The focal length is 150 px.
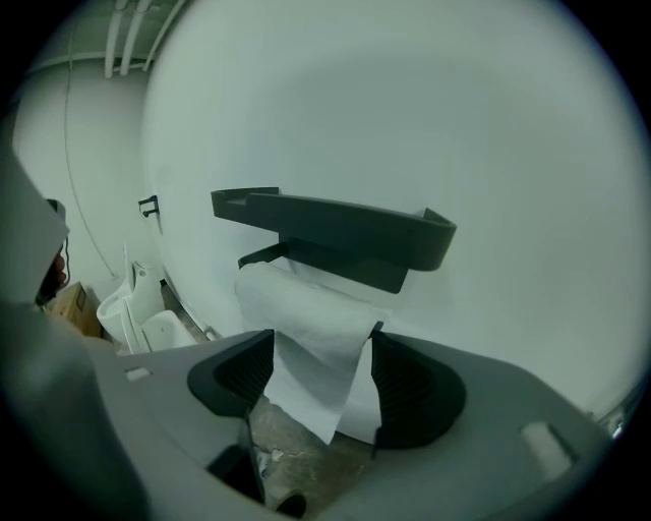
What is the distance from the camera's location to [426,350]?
5.3 centimetres

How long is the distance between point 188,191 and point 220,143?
0.217 metres

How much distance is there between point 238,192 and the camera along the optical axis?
0.124 metres

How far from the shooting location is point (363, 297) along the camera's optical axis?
191 millimetres

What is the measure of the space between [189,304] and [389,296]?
125.9cm

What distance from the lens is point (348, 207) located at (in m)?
0.067

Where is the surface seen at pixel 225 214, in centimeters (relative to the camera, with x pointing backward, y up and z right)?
(-11.0, 3.6, -8.1)

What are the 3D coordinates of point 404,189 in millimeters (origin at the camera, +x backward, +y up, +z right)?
(-127, 64, 74)

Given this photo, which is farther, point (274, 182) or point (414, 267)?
point (274, 182)

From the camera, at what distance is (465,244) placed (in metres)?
0.117

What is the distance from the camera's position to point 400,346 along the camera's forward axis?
61 mm

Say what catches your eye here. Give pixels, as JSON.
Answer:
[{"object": "wall holder", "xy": [336, 233]}, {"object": "toilet paper roll", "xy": [296, 290]}]

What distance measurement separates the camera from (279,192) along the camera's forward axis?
7.48 inches

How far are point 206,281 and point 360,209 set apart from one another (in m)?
0.577

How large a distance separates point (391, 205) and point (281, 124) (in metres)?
0.167

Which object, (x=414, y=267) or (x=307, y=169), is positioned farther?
(x=307, y=169)

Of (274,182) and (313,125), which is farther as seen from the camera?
(274,182)

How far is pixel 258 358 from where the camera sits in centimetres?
7.1
